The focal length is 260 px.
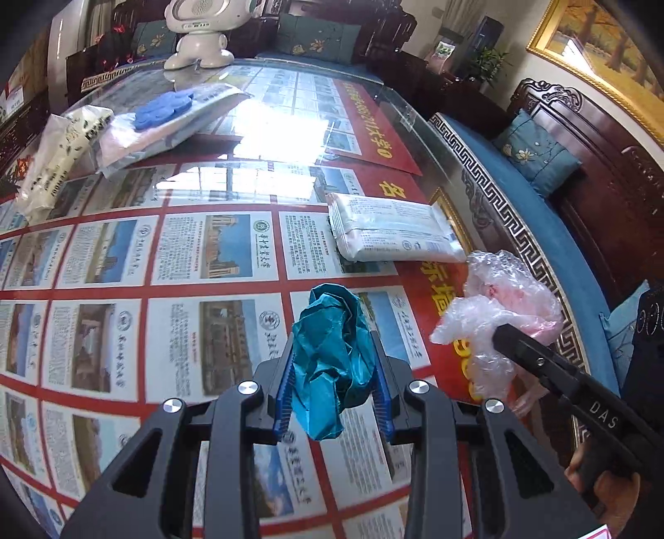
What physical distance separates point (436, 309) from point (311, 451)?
153 millimetres

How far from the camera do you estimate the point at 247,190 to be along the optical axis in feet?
0.73

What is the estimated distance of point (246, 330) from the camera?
155 mm

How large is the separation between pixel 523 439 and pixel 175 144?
35.6cm

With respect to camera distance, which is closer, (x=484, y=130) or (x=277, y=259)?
(x=277, y=259)

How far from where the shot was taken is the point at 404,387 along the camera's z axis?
0.08 metres

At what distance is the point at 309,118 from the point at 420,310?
0.34 m

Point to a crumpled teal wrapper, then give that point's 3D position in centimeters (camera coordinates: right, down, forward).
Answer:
(329, 353), at (-0.1, 2.7, 8.8)

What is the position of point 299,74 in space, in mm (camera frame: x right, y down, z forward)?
(-94, -550, 529)

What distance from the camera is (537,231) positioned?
0.63 meters

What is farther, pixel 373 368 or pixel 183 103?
pixel 183 103

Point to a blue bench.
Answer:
(539, 231)

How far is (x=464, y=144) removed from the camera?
85.0cm

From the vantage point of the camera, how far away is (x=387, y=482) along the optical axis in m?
0.12

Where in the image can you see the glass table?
(216, 339)

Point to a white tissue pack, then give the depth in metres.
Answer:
(394,231), 0.214 metres

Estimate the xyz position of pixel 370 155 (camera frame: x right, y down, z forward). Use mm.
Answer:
(53, -173, 331)

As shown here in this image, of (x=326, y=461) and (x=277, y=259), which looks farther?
(x=277, y=259)

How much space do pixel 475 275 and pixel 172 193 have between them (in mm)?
268

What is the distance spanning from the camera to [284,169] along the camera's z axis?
0.26m

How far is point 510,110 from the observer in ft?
3.48

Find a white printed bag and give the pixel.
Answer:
(57, 157)
